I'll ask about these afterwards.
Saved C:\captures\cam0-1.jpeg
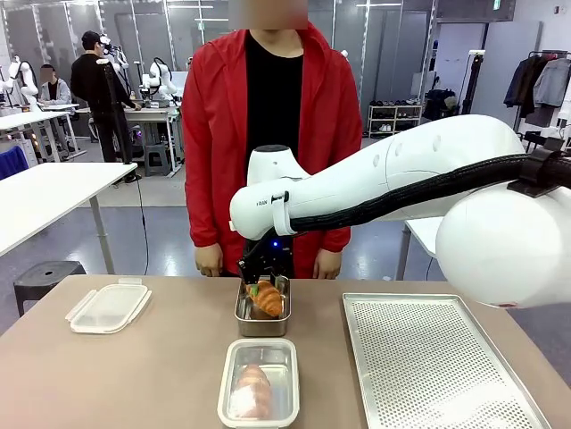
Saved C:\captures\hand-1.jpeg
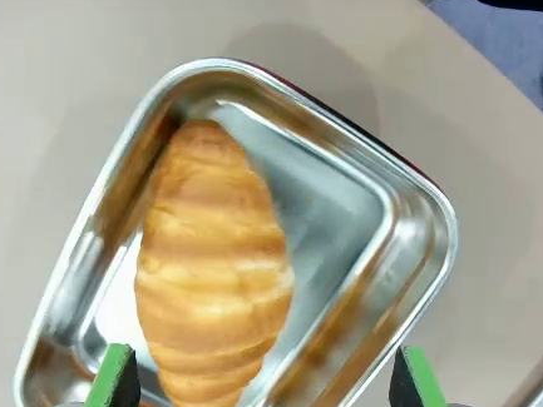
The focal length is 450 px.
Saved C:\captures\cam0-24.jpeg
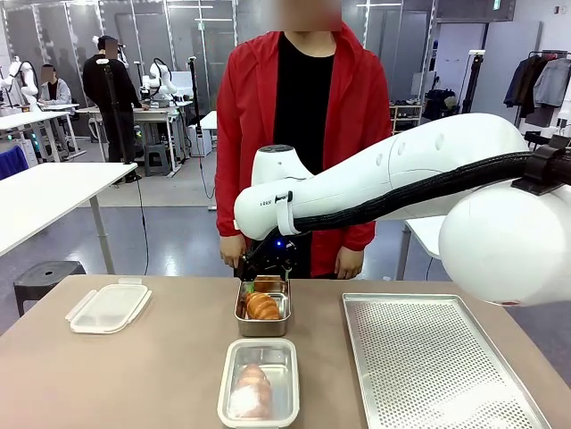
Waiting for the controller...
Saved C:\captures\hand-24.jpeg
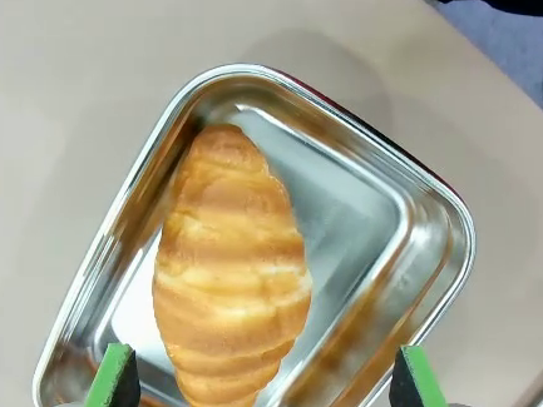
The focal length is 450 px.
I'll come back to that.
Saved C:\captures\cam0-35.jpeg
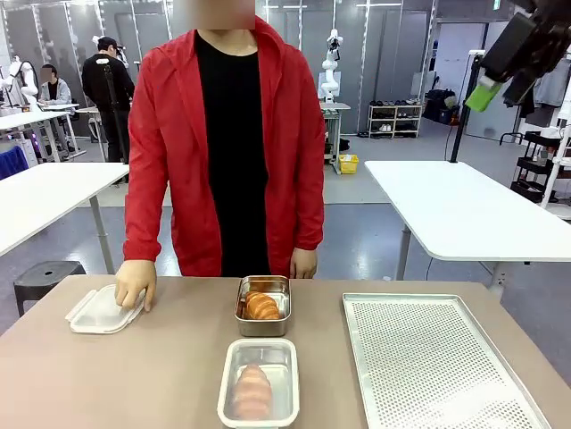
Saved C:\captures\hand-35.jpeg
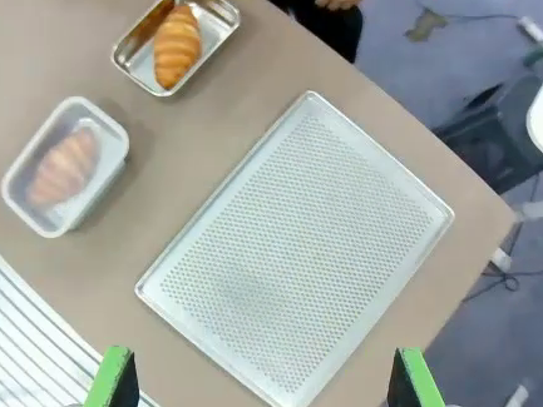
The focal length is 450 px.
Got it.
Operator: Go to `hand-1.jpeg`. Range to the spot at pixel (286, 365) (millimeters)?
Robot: Approximately 222 mm.
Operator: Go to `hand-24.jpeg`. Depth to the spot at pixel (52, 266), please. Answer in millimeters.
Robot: Approximately 215 mm.
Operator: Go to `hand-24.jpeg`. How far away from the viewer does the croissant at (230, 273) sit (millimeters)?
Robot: Approximately 172 mm.
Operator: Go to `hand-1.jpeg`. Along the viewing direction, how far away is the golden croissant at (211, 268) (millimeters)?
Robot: Approximately 169 mm.
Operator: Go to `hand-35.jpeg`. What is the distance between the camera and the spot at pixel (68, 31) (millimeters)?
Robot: Approximately 688 mm.
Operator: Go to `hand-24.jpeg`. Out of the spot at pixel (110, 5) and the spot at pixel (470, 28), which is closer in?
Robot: The spot at pixel (110, 5).
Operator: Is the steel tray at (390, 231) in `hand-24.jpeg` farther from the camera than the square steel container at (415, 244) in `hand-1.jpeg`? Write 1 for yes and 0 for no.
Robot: 1
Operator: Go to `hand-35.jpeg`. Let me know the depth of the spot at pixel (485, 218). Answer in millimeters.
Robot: Approximately 694 mm.
